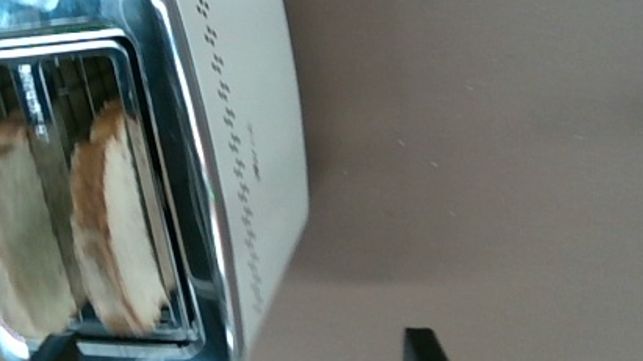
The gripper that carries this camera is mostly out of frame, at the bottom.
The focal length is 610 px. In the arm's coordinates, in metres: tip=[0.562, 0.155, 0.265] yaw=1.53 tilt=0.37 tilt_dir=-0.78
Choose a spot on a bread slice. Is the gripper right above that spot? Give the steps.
Bread slice: pixel (118, 266)
Where the gripper would land: (369, 70)
Offset right in the picture: about -0.080 m
Offset up in the picture: about -0.031 m
Picture right, in the arm's axes = (cos(yaw), sin(yaw)) = (cos(1.53), sin(1.53)) = (0.041, 0.999)
Picture up, in the arm's axes = (-sin(yaw), cos(yaw)) = (-0.999, 0.041)
Move = offset right * picture right + offset up * picture up = -0.080 * (0.041, 0.999) + (-0.031) * (-0.999, 0.041) = (0.028, -0.081) m
Goal = tip + move = (0.562, 0.155) + (0.028, -0.081) = (0.590, 0.074) m
Distance to move = sqrt(0.028^2 + (-0.081)^2) = 0.086 m
Lined up (within 0.02 m)? 0.086 >= 0.02, so no
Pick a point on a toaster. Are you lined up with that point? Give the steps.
Toaster: pixel (35, 19)
Where the gripper would land: (369, 70)
Offset right in the picture: about -0.120 m
Offset up in the picture: about 0.068 m
Picture right, in the arm's axes = (cos(yaw), sin(yaw)) = (cos(1.53), sin(1.53)) = (0.041, 0.999)
Picture up, in the arm's axes = (-sin(yaw), cos(yaw)) = (-0.999, 0.041)
Move = offset right * picture right + offset up * picture up = -0.120 * (0.041, 0.999) + 0.068 * (-0.999, 0.041) = (-0.073, -0.117) m
Goal = tip + move = (0.562, 0.155) + (-0.073, -0.117) = (0.489, 0.038) m
Distance to move = sqrt((-0.073)^2 + (-0.117)^2) = 0.138 m
Lined up (within 0.02 m)? 0.138 >= 0.02, so no
